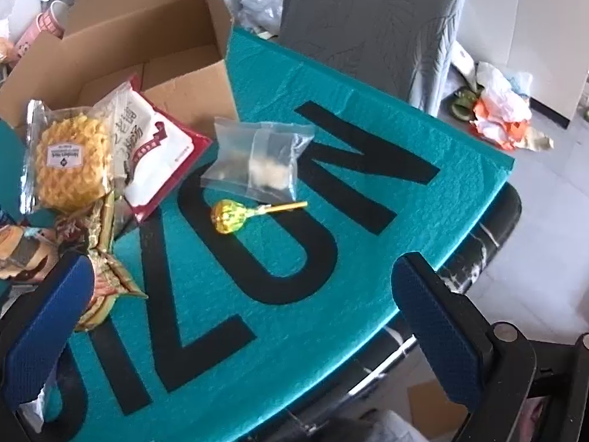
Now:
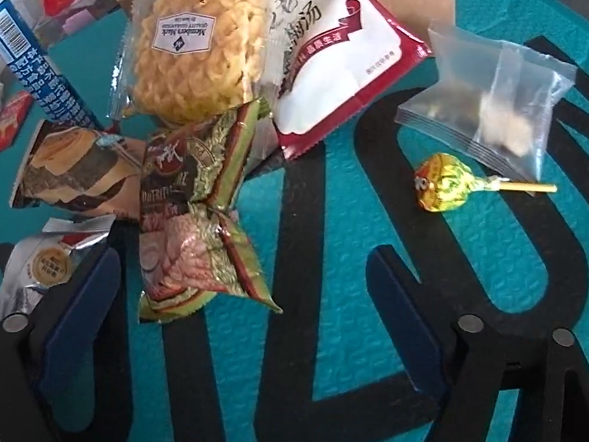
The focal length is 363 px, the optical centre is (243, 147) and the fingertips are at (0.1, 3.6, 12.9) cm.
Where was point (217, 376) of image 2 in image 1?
[127, 349]
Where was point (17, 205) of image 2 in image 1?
out of view
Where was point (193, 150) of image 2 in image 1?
[84, 223]
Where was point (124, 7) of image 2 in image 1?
[17, 131]
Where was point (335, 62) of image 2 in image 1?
[155, 159]
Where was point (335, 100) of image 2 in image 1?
[159, 181]
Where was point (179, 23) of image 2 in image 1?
[62, 149]
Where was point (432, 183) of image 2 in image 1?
[218, 217]
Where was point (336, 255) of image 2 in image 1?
[176, 268]
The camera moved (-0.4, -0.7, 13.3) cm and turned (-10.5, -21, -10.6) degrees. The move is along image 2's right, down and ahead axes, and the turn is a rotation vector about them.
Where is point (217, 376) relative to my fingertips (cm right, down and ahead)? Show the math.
Match in image 1: (127, 349)
Lens distortion: noticeable, but triangulation still works here
Corrected for the turn = (127, 349) rotated by (10.5, 21, 10.6) degrees = (242, 251)
Shift in y = 251 - 376 = -125 px
Pixels from centre = 251 - 147 = 104 px
Depth = (focal length * move down - pixels from centre * move ahead) / shift = (363 * (-0.7) - 104 * 13.3) / (-125) = (-254.1 - 1383.2) / (-125) = -1637.3 / (-125) = 13.1 cm
Right of the camera: about -1.1 cm
Down from the camera: about 9.7 cm
Offset = (right, down, depth) - fingertips = (-1.1, 9.7, 13.1) - (0.1, 3.6, 12.9) = (-1.2, 6.1, 0.2) cm
Is that point where the fingertips would close? no
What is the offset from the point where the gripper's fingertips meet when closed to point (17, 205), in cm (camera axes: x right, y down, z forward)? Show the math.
Match in image 1: out of view, so can't triangulate
Depth: about 18.1 cm
Right of the camera: about -13.3 cm
Down from the camera: about 3.4 cm
Offset = (right, down, depth) - fingertips = (-13.3, 3.4, 18.1) - (0.1, 3.6, 12.9) = (-13.4, -0.2, 5.2) cm
Is that point where the fingertips would close? no
